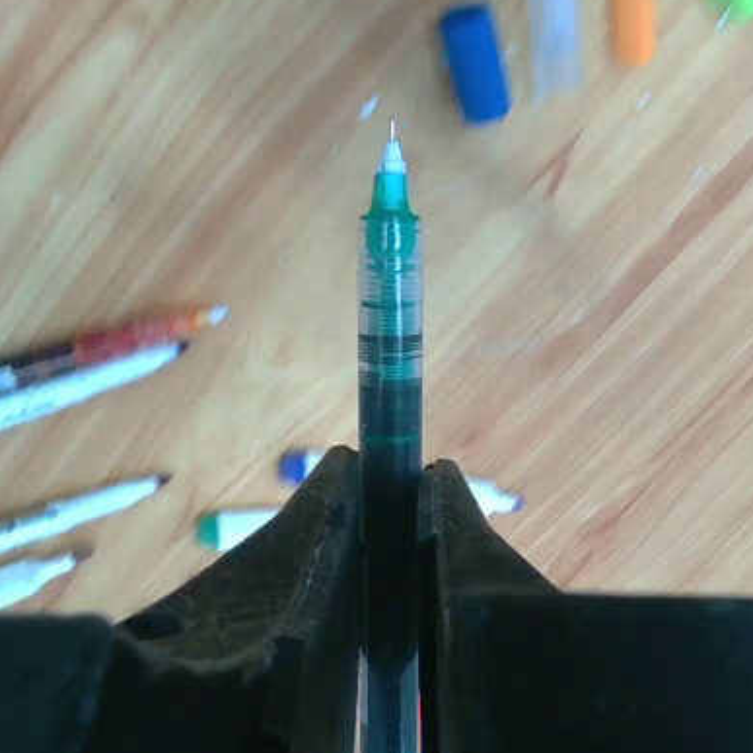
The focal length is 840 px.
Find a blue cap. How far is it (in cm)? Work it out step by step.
Location: (466, 22)
Endpoints: (462, 7), (489, 120)
Size in the image = √((489 − 462)² + (120 − 7)²) = 116 px
True size ≈ 3.2 cm
Distance = focal length × true size ÷ size in the image = 840 × 3.2 ÷ 116 = 23.2 cm
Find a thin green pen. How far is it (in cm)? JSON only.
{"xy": [390, 255], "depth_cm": 11.9}
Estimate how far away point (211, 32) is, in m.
0.216
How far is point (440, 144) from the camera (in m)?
0.259
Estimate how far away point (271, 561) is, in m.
0.094
